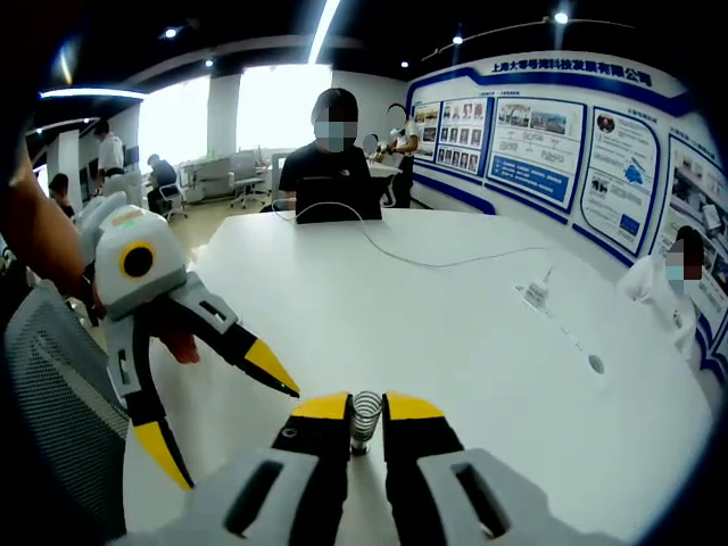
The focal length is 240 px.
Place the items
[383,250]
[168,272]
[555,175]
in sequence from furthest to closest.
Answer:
[555,175] > [383,250] > [168,272]

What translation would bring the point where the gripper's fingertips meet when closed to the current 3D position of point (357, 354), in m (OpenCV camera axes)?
(-0.015, 0.016, 0.122)

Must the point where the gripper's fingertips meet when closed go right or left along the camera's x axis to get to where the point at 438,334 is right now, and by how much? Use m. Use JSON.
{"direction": "right", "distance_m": 0.082}

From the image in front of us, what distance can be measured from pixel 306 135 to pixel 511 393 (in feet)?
15.347

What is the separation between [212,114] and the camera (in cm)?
287.1

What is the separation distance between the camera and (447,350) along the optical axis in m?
0.259

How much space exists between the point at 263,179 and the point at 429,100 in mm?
3192

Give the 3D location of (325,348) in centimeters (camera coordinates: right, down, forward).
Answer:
(-4.5, 7.3, 25.0)

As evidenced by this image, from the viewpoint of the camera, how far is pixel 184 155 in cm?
304.0

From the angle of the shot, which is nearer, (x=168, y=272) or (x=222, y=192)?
(x=168, y=272)

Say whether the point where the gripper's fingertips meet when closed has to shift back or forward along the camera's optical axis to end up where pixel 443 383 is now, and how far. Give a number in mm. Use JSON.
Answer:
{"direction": "forward", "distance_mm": 94}

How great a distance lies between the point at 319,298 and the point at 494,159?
9.249 feet

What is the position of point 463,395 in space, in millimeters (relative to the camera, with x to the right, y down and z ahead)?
(95, 114, 207)

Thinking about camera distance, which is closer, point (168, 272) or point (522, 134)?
point (168, 272)

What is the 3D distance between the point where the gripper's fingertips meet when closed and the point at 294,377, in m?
0.120

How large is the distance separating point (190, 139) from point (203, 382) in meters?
4.978

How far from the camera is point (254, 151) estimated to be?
3547mm

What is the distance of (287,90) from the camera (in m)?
3.119

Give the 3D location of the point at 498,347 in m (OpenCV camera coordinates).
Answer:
(0.167, 0.084, 0.266)

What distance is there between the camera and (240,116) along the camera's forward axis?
3112 mm

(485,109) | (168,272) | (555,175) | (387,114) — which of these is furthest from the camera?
(387,114)

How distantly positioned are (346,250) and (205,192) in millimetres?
4683

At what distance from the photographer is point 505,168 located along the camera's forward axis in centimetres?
210.3

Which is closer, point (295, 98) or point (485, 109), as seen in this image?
point (485, 109)

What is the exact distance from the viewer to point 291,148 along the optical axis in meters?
3.778

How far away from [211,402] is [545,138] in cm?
266.5

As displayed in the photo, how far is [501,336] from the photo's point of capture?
28.4 centimetres
